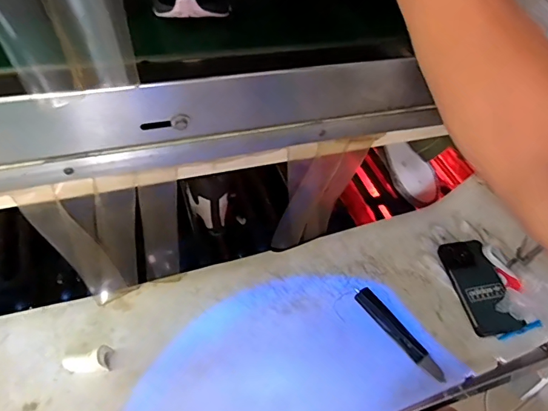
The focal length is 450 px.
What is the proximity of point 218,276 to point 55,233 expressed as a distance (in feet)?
0.76

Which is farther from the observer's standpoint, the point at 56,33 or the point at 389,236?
the point at 389,236

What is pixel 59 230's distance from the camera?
0.57m

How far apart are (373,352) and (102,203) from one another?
0.42 metres

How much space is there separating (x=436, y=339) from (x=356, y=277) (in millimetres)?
151

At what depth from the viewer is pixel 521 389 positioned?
766 millimetres

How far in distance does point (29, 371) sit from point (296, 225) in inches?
16.51

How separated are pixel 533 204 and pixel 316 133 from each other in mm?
320

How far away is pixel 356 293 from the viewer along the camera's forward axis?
2.249ft

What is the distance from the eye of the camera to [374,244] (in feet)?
2.46

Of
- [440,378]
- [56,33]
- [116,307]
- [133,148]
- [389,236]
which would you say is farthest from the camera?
[389,236]

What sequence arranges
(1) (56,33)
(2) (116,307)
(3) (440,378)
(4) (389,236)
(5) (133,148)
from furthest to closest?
(4) (389,236), (2) (116,307), (3) (440,378), (5) (133,148), (1) (56,33)

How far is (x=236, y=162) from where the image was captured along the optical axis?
1.935 ft

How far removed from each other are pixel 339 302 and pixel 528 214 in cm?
39.4

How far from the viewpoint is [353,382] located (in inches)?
23.91

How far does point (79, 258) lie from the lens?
62.4 cm

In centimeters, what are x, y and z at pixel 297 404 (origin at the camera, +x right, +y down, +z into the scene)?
(3.1, 26.2, 58.6)

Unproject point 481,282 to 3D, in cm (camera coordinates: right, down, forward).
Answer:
(33.3, 12.4, 69.1)

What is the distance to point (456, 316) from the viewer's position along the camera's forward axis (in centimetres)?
66.6

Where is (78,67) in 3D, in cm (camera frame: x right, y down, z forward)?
(-19.8, -14.0, 47.1)

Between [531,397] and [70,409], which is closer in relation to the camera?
[70,409]

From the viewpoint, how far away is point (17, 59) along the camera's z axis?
45.2 cm

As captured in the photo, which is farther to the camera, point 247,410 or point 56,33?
point 247,410
